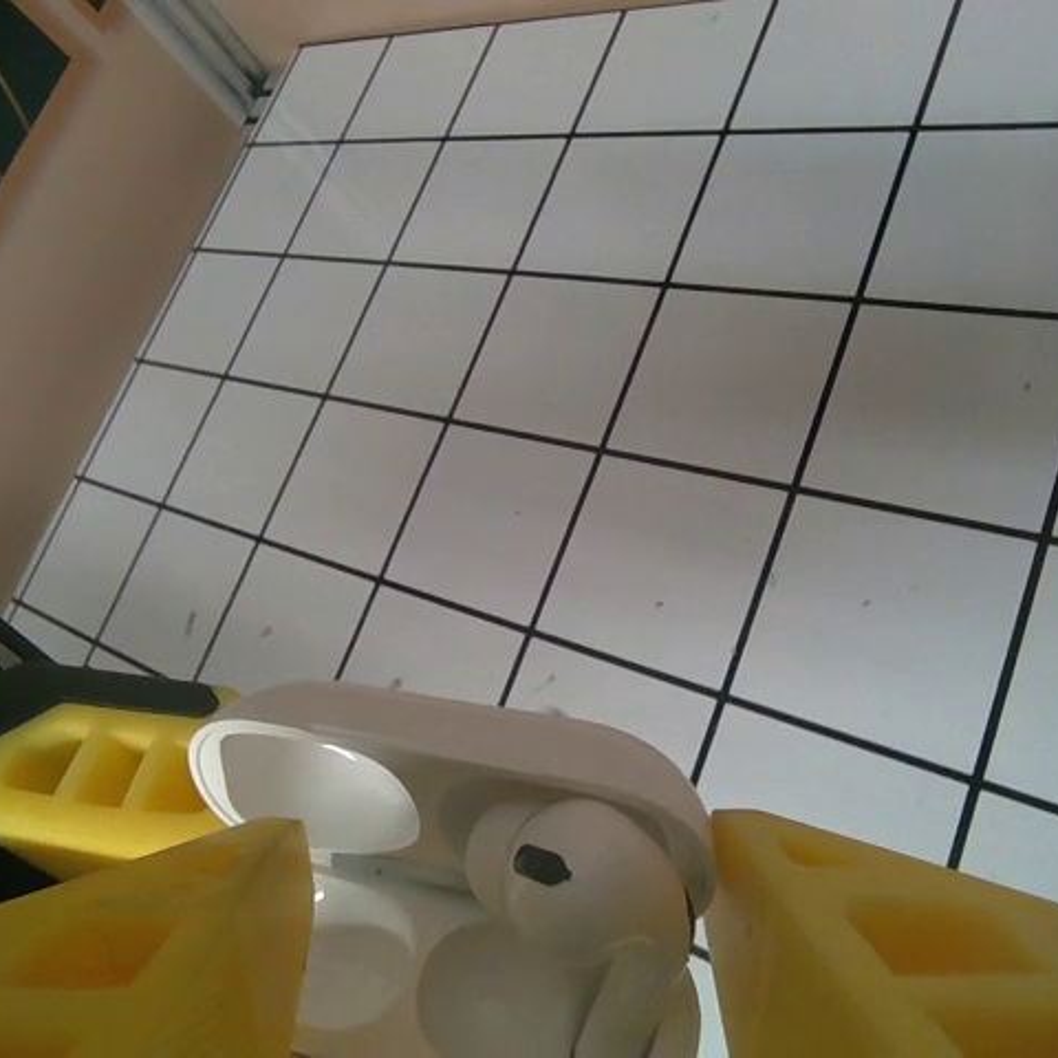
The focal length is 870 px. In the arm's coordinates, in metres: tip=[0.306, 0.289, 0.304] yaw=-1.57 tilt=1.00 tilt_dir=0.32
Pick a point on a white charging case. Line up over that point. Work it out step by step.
White charging case: pixel (386, 772)
Where the gripper would land: (505, 859)
Error right in the image ≈ -0.009 m
Error up in the image ≈ 0.008 m
Image right, in the arm's axes = (cos(yaw), sin(yaw)) = (cos(-1.57), sin(-1.57)) = (0.001, -1.000)
Image up, in the arm's axes = (-sin(yaw), cos(yaw)) = (1.000, 0.001)
Move = error right · image right + error up · image up = -0.009 · (0.001, -1.000) + 0.008 · (1.000, 0.001) = (0.008, 0.009) m
New position = tip + move = (0.306, 0.289) + (0.008, 0.009) = (0.314, 0.298) m
Distance to move = √(0.008² + 0.009²) = 0.012 m
Lined up before moving (within 0.02 m)? 0.012 < 0.02, so yes
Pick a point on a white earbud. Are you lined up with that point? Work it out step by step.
White earbud: pixel (567, 871)
Where the gripper would land: (505, 859)
Error right in the image ≈ 0.011 m
Error up in the image ≈ -0.003 m
Image right, in the arm's axes = (cos(yaw), sin(yaw)) = (cos(-1.57), sin(-1.57)) = (0.001, -1.000)
Image up, in the arm's axes = (-sin(yaw), cos(yaw)) = (1.000, 0.001)
Move = error right · image right + error up · image up = 0.011 · (0.001, -1.000) + (-0.003) · (1.000, 0.001) = (-0.003, -0.011) m
New position = tip + move = (0.306, 0.289) + (-0.003, -0.011) = (0.303, 0.278) m
Distance to move = √((-0.003)² + (-0.011)²) = 0.011 m
Lined up (within 0.02 m)? 0.011 < 0.02, so yes
